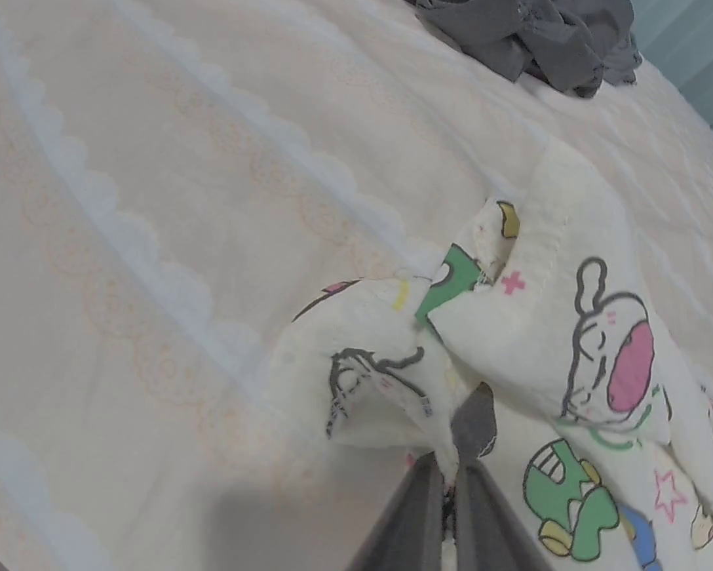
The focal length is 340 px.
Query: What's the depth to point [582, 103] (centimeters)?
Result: 26.3 centimeters
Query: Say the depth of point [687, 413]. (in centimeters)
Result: 9.0 centimeters
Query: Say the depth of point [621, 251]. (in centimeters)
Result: 6.9 centimeters
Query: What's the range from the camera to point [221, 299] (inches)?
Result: 4.5 inches
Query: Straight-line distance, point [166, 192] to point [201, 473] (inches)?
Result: 3.8 inches
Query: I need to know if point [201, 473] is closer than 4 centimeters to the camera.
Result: no
